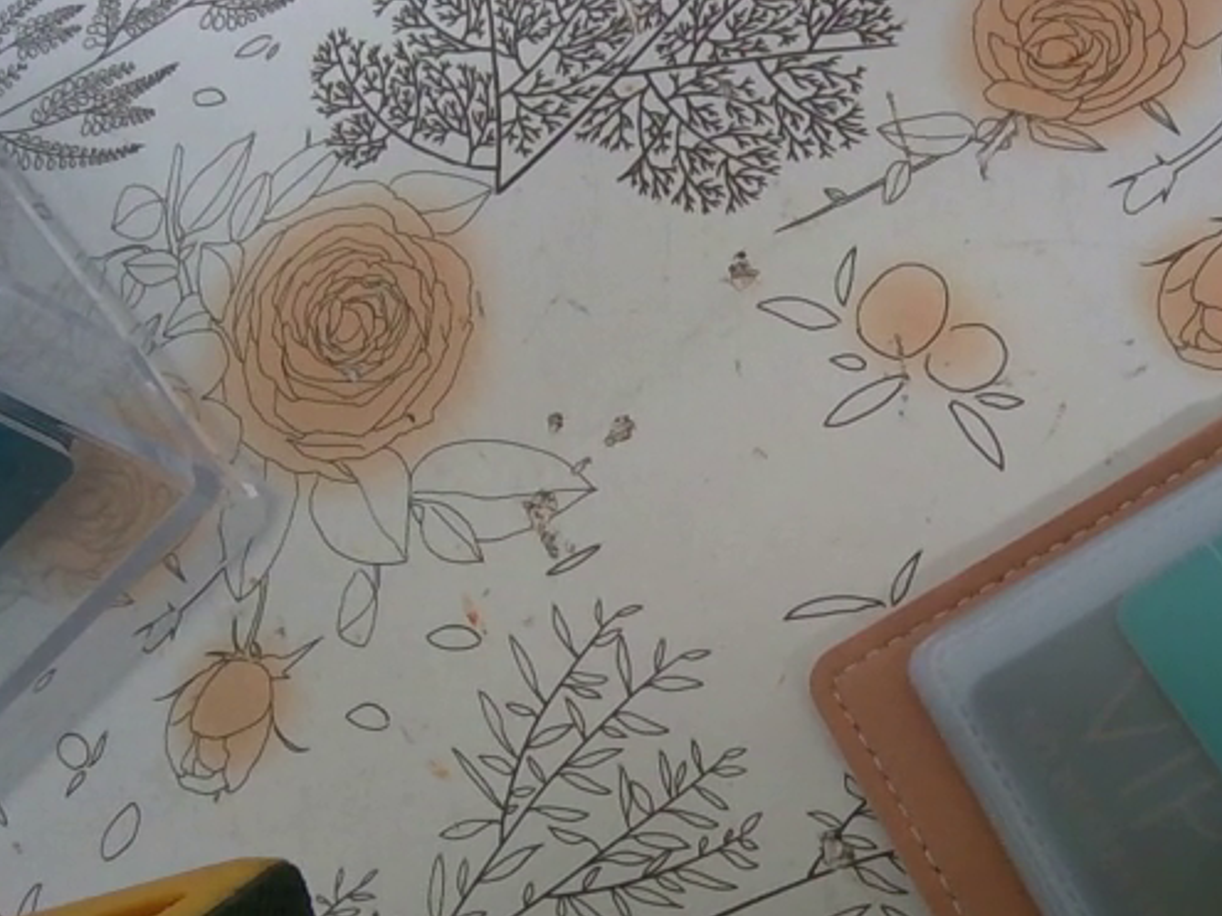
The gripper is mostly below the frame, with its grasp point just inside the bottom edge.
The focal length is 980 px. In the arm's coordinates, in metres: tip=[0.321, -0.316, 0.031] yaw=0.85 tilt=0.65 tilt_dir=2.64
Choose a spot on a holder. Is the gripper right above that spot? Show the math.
Holder: pixel (966, 788)
Where the gripper would land: (808, 870)
Error right in the image ≈ 0.019 m
Error up in the image ≈ 0.010 m
Image right, in the arm's axes = (cos(yaw), sin(yaw)) = (cos(0.85), sin(0.85)) = (0.660, 0.751)
Image up, in the arm's axes = (-sin(yaw), cos(yaw)) = (-0.751, 0.660)
Move = error right × image right + error up × image up = 0.019 × (0.660, 0.751) + 0.010 × (-0.751, 0.660) = (0.005, 0.021) m
Goal = tip + move = (0.321, -0.316) + (0.005, 0.021) = (0.326, -0.295) m
Length of the move = √(0.005² + 0.021²) = 0.022 m
Lined up (within 0.02 m)? 0.022 ≥ 0.02, so no
